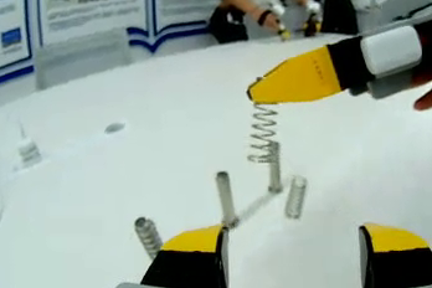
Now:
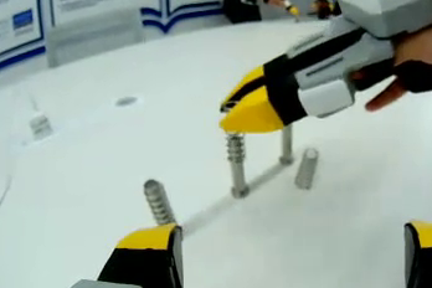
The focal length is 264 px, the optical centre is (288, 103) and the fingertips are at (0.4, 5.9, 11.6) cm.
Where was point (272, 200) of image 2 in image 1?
[263, 230]
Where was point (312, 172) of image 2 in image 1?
[301, 200]
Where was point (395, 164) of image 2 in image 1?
[385, 188]
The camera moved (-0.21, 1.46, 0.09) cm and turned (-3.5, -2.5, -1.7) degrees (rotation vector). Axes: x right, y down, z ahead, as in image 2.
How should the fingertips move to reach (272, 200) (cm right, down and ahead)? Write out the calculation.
Match in image 1: (263, 230)
Lens distortion: too large to triangulate
Estimated depth ~ 22.7 cm
Right of the camera ~ -1.5 cm
Down from the camera ~ 8.8 cm
From the fingertips = (right, down, depth) - fingertips = (-1.5, 8.8, 22.7) - (0.4, 5.9, 11.6) = (-1.9, 2.9, 11.1) cm
Is that point where the fingertips would close? no
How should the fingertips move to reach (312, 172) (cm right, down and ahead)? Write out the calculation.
Match in image 1: (301, 200)
Lens distortion: too large to triangulate
Estimated depth ~ 25.4 cm
Right of the camera ~ 2.4 cm
Down from the camera ~ 6.8 cm
From the fingertips = (right, down, depth) - fingertips = (2.4, 6.8, 25.4) - (0.4, 5.9, 11.6) = (2.0, 0.9, 13.8) cm
Is that point where the fingertips would close? no
